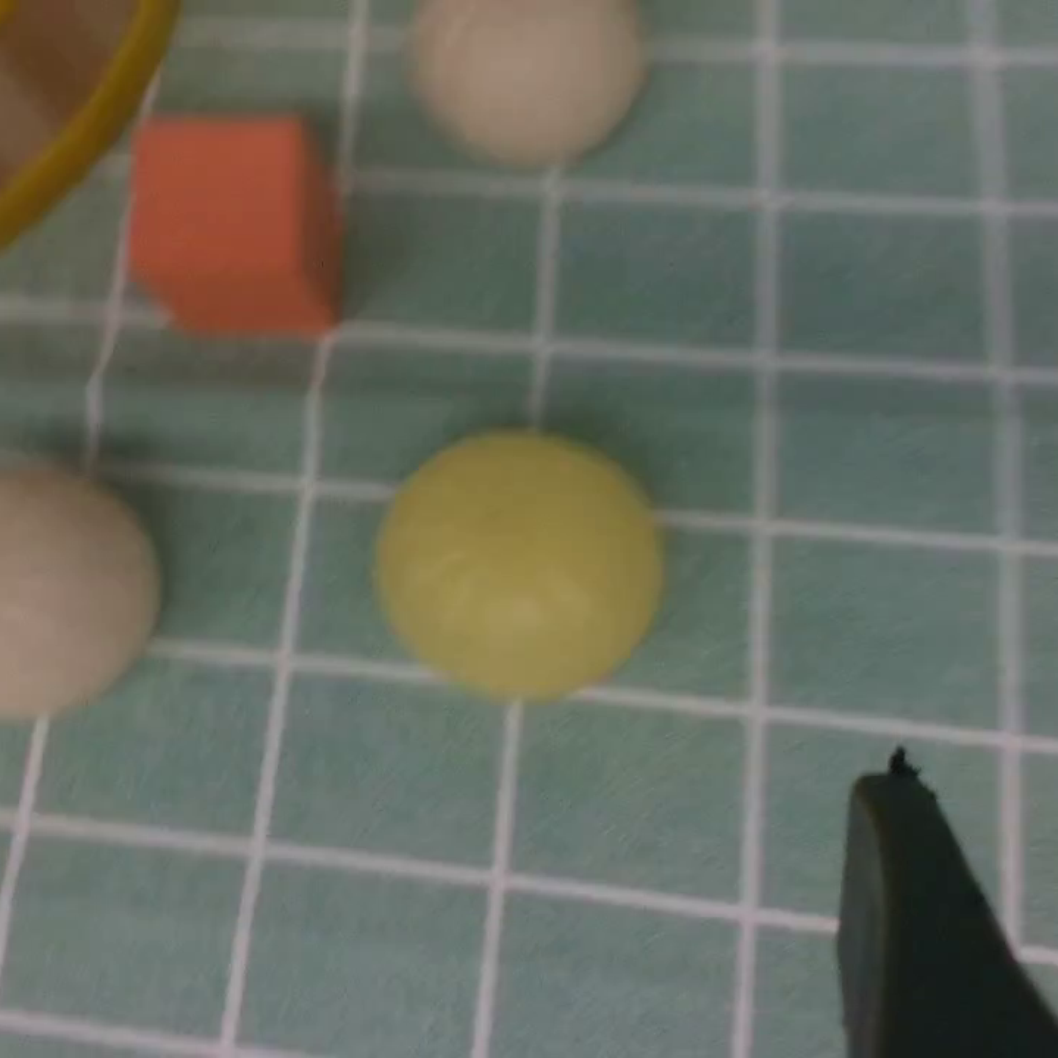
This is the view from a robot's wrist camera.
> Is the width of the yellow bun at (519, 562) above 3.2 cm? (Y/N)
Y
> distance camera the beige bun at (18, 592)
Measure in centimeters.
Maybe 25.4 cm.
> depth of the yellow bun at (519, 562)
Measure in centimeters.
About 24.2 cm.
